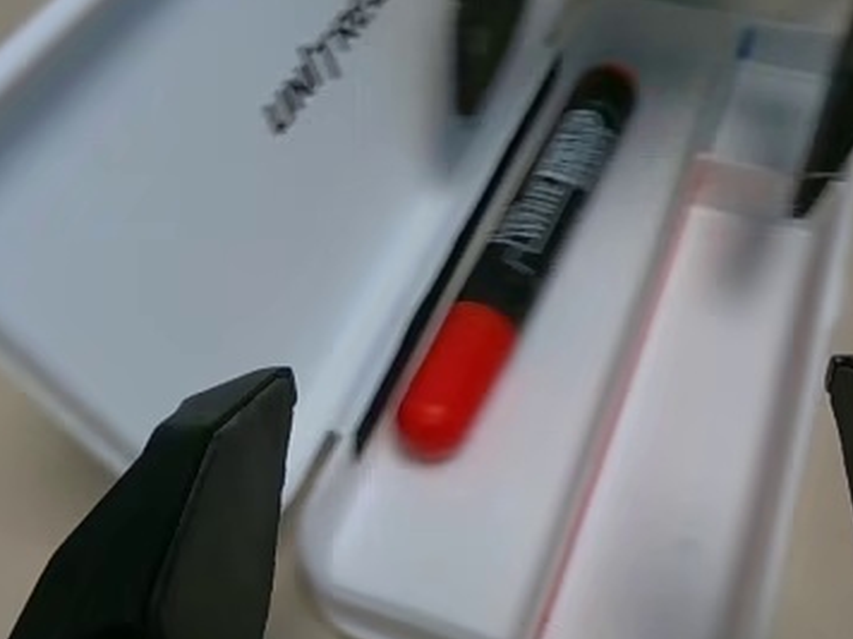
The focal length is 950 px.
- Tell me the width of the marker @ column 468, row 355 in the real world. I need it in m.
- About 0.015 meters
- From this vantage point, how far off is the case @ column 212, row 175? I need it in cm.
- About 17.6 centimeters
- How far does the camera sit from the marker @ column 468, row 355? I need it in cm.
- About 19.8 centimeters
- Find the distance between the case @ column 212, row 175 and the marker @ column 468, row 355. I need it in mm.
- About 62 millimeters
